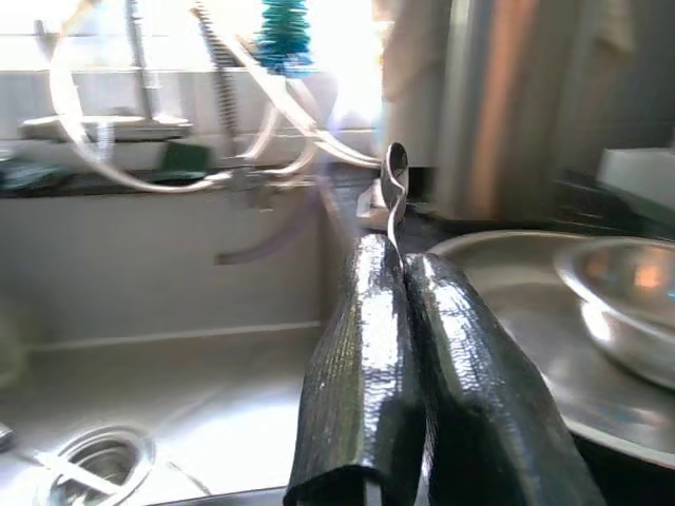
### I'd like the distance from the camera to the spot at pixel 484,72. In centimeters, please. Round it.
34

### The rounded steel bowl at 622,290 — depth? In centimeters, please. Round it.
24

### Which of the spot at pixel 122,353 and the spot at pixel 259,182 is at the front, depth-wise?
spot at pixel 259,182

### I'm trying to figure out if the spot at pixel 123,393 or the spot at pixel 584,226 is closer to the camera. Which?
spot at pixel 584,226

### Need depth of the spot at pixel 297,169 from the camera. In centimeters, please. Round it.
45

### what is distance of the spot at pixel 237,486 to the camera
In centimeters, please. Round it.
41

